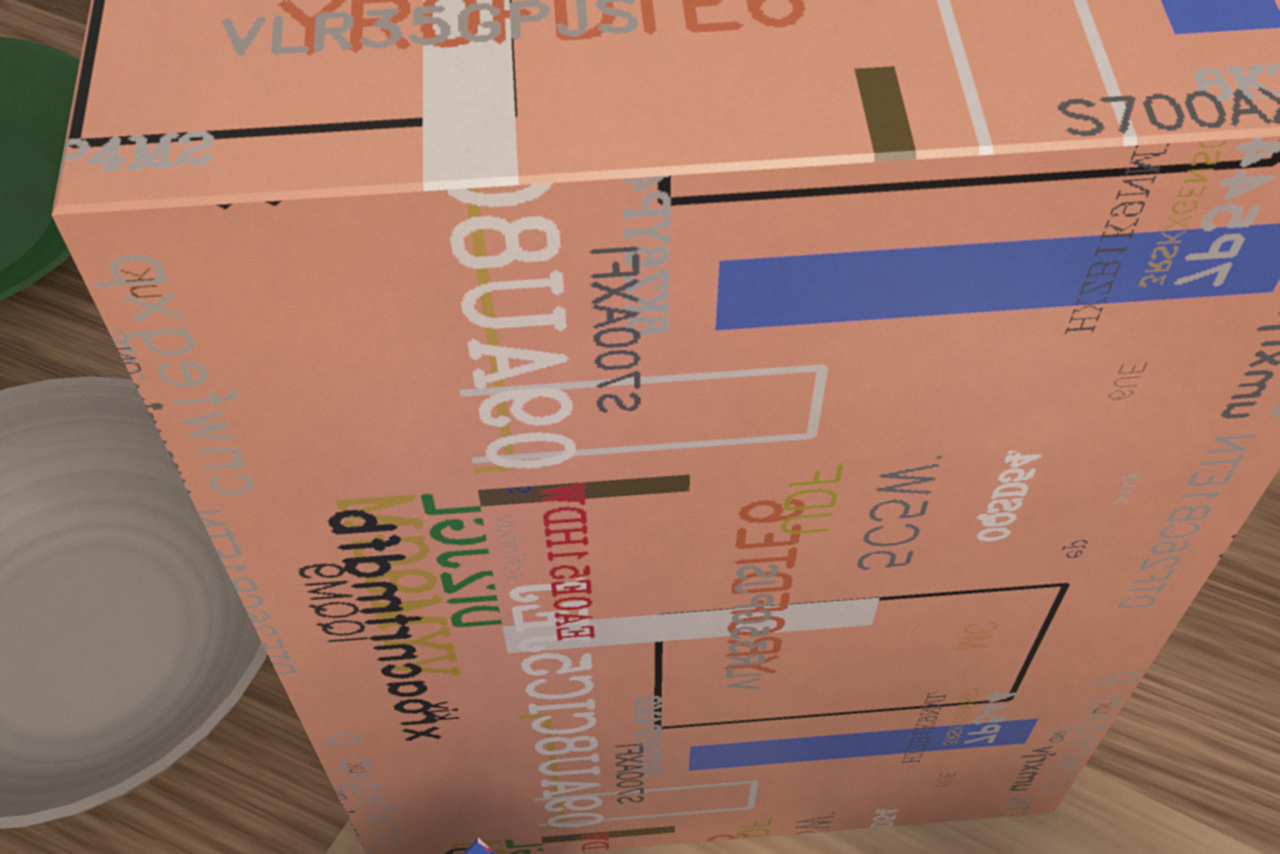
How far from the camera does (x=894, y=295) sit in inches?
8.56

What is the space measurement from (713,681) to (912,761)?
0.258 feet

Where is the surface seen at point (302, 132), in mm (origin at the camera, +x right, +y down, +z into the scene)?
(-44, -39, 196)

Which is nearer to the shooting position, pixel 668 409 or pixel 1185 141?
pixel 1185 141

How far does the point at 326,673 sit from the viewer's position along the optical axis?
30.6 centimetres

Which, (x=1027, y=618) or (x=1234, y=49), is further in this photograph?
(x=1027, y=618)

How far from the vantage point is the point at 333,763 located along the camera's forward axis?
0.346m

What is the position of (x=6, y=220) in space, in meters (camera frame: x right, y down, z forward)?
(-0.231, -0.075, 0.543)

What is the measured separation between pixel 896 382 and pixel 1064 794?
0.705 feet

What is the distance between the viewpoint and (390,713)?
32.5 centimetres

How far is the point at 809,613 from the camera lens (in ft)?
0.989

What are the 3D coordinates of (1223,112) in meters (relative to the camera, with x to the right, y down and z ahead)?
(0.077, -0.042, 0.197)

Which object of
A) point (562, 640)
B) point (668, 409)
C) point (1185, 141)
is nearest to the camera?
point (1185, 141)

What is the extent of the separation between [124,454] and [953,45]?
0.337 metres

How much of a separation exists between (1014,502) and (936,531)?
16 mm

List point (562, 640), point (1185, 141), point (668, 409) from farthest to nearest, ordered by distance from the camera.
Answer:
point (562, 640) → point (668, 409) → point (1185, 141)

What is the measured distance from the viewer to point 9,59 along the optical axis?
568mm

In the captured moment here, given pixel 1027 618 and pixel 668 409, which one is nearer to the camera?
pixel 668 409

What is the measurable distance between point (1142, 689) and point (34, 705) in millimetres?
327

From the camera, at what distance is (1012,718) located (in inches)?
14.07

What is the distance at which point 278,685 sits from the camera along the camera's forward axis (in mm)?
444

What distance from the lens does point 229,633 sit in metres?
0.442

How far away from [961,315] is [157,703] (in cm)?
30.2
